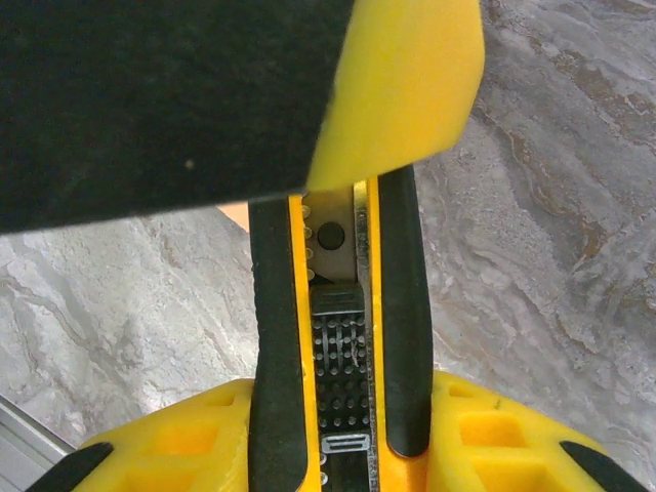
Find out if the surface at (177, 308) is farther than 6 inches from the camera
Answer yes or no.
yes
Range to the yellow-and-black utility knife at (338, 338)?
approx. 3.0 inches
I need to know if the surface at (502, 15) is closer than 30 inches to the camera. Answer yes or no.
yes
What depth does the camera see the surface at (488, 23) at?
approx. 15.0 inches
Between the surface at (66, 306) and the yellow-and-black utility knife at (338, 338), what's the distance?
approx. 14.2 inches
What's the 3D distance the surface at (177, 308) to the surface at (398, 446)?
approx. 12.0 inches
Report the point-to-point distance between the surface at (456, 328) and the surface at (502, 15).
approx. 11.9 inches
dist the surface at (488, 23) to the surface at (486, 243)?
approx. 8.6 inches
